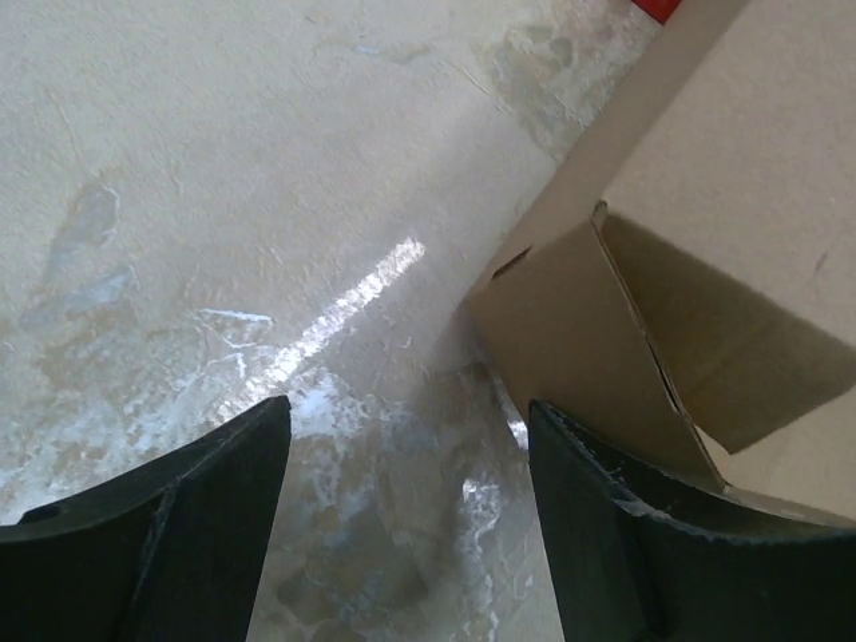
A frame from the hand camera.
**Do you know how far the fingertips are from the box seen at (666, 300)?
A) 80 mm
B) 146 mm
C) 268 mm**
A

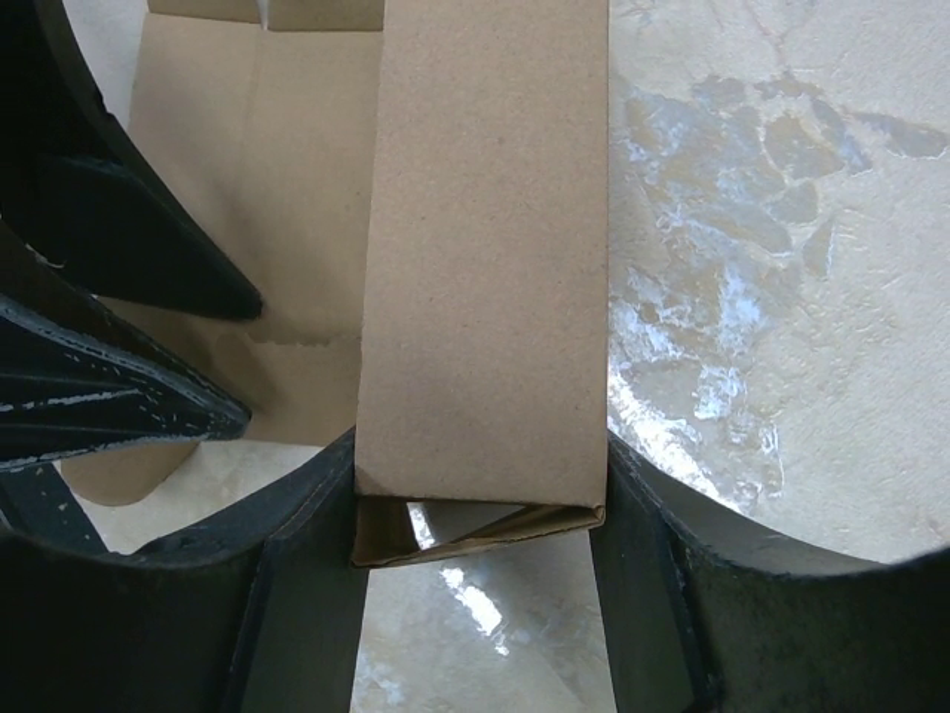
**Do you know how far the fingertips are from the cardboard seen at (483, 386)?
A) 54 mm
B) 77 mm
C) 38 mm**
C

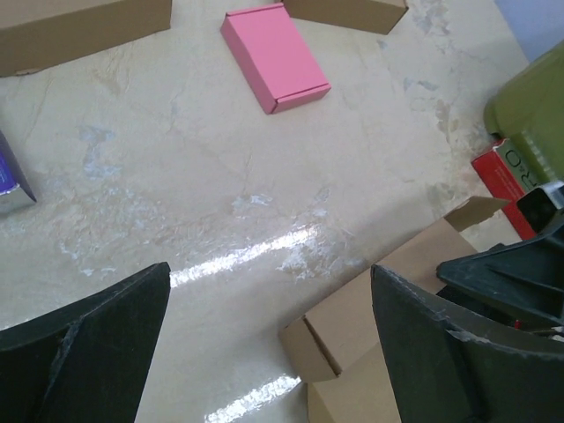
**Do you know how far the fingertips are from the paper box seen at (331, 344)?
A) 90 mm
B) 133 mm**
B

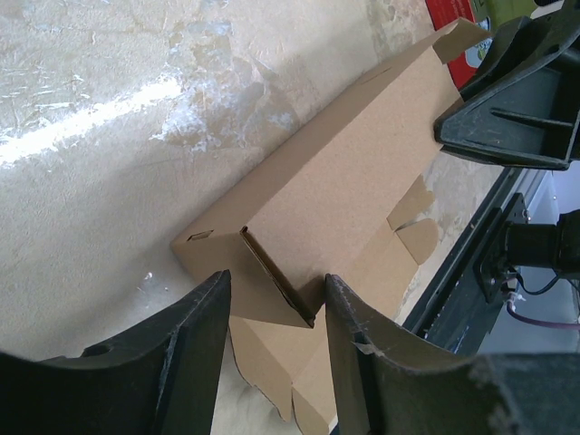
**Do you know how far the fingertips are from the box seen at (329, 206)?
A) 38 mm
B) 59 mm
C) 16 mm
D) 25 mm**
A

